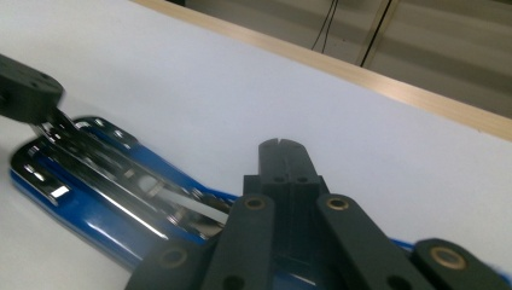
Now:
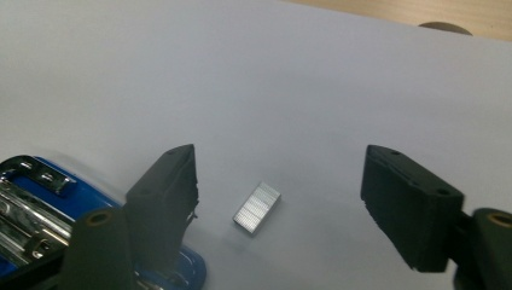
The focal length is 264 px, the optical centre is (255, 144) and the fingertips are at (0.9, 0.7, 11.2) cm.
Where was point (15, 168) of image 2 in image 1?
[89, 124]
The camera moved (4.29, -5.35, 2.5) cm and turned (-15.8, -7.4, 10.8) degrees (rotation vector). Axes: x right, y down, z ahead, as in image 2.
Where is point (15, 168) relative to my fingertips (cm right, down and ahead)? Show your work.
Same point in image 1: (89, 124)
Lens distortion: small
With the camera's turn undone = (89, 124) rotated by (15.8, 7.4, -10.8) degrees = (120, 80)
Parallax in x = 120 - 15 = 105 px
Pixels from centre = 120 - 255 = -135 px
Depth = (focal length · move right - pixels from centre · move ahead) / parallax = (264 · 4.29 - (-135) · 2.5) / 105 = (1132.56 - (-337.5)) / 105 = 1470.06 / 105 = 14.0 cm
Right of the camera ≈ -12.9 cm
Down from the camera ≈ 1.3 cm
Offset = (right, down, depth) - fingertips = (-12.9, 1.3, 14.0) - (0.9, 0.7, 11.2) = (-13.8, 0.6, 2.8) cm
Between the fingers? no
